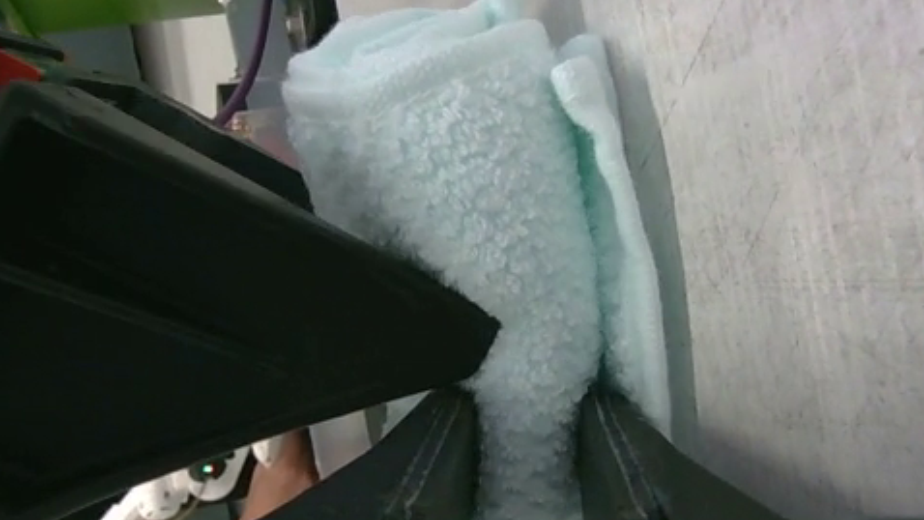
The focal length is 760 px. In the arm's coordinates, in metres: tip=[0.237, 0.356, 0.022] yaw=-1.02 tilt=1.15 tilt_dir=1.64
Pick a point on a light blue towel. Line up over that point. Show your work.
Light blue towel: at (468, 205)
Where the gripper would land: (516, 394)
Gap right in the picture ≈ 0.002 m
Gap up in the picture ≈ 0.040 m
Picture right, in the arm's axes = (cos(yaw), sin(yaw)) = (cos(-1.02), sin(-1.02)) = (0.523, -0.852)
Picture up, in the arm's axes = (-sin(yaw), cos(yaw)) = (0.852, 0.523)
Move = gap right * picture right + gap up * picture up = 0.002 * (0.523, -0.852) + 0.040 * (0.852, 0.523) = (0.035, 0.019) m
Target = tip + move = (0.237, 0.356) + (0.035, 0.019) = (0.272, 0.375) m
Distance to move = sqrt(0.035^2 + 0.019^2) = 0.040 m
Already lined up (within 0.02 m)? 0.040 >= 0.02, so no
